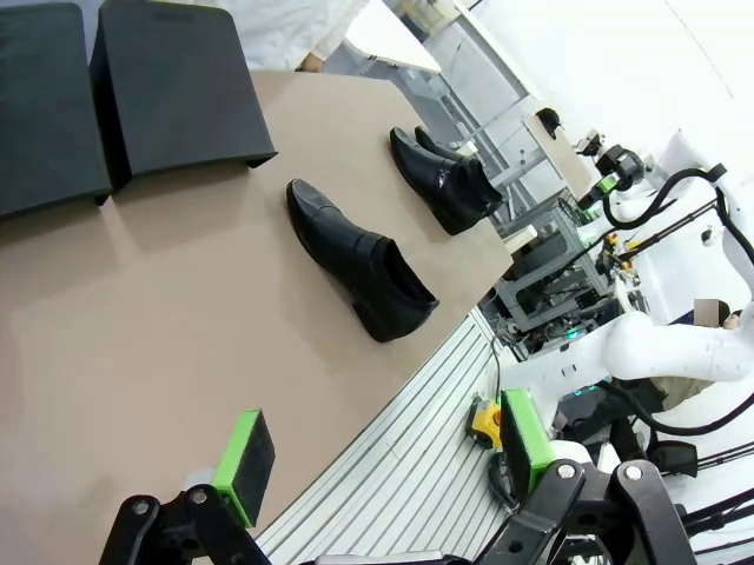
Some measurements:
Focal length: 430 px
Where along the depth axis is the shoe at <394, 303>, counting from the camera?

0.561 meters.

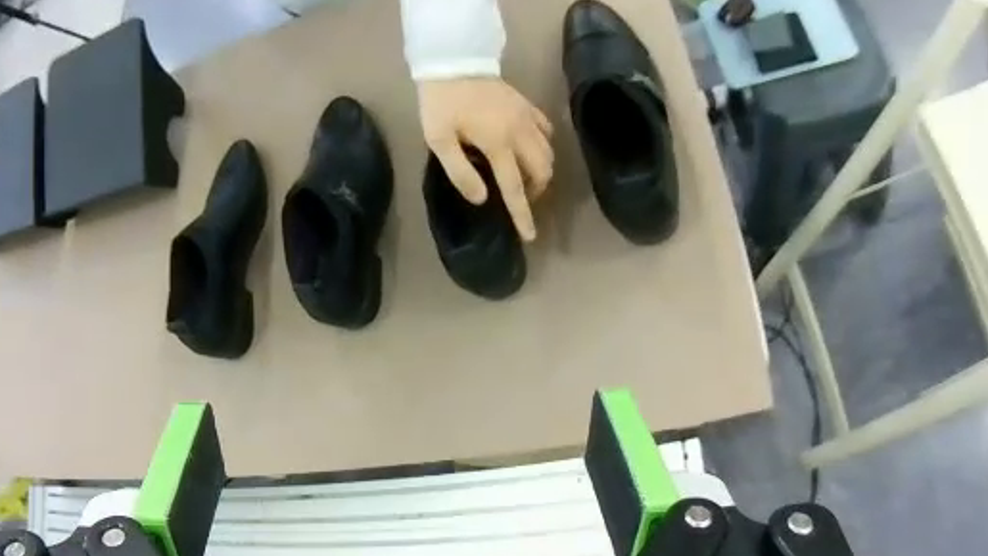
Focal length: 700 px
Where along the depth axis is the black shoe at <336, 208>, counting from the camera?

0.669 meters.

